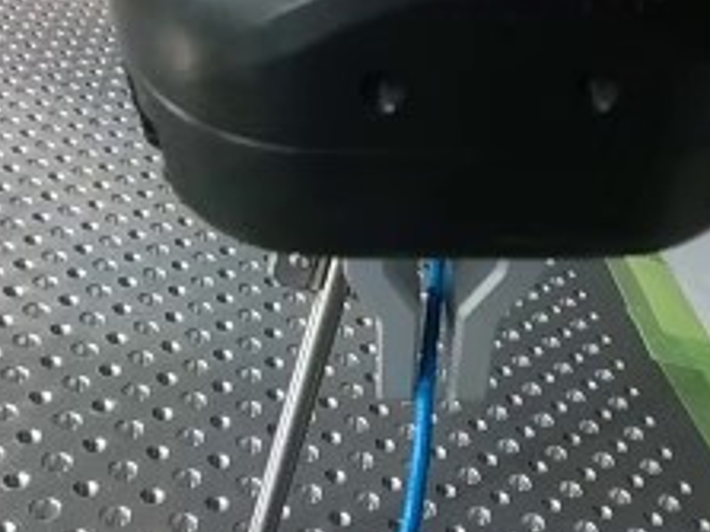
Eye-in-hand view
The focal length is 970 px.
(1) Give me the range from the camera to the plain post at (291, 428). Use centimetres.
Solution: The camera is 24.4 cm from the plain post at (291, 428).
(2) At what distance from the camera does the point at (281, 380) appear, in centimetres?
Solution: Maybe 36.4 cm.
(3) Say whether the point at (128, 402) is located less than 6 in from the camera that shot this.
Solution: no
